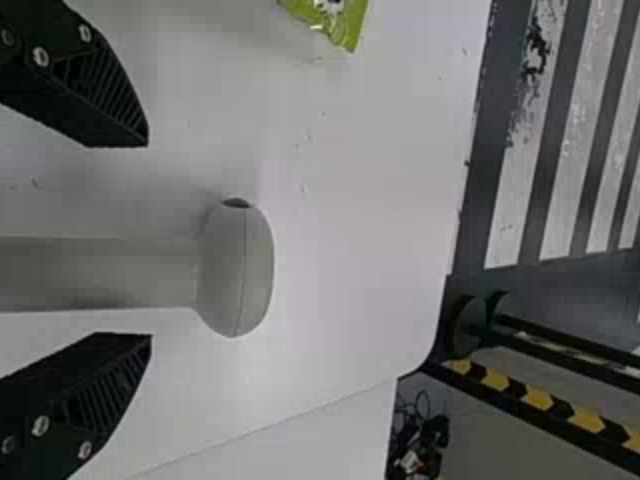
How far from the camera would you say the green snack bag at (343, 21) is?
=> 0.264 meters
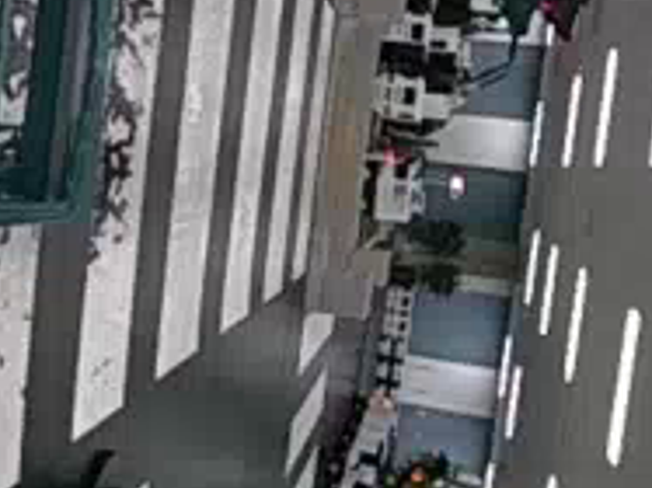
How far from the camera would you say the surface at (319, 385) is?
=> 8.194 meters
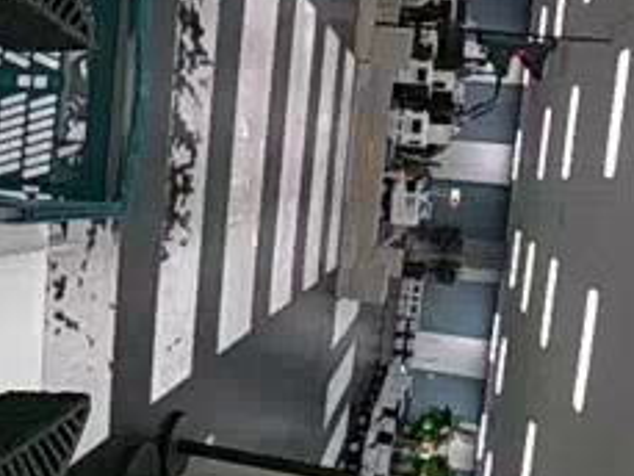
How far from the camera would you say the surface at (574, 336) is?
=> 6.658 meters
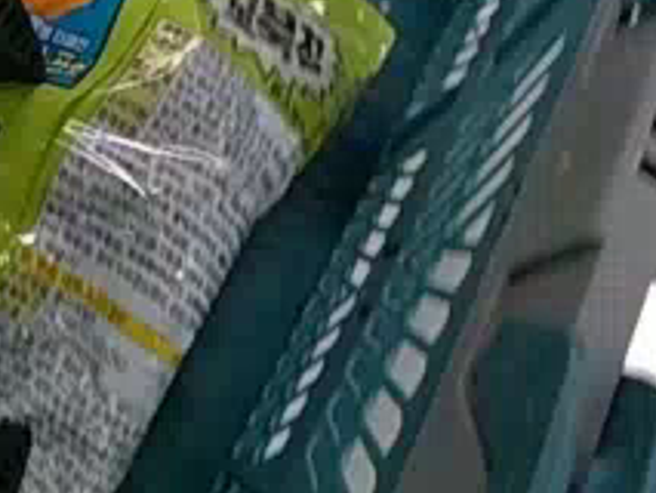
How far from the camera would you say the green bag at (149, 167) is?
=> 0.159 meters
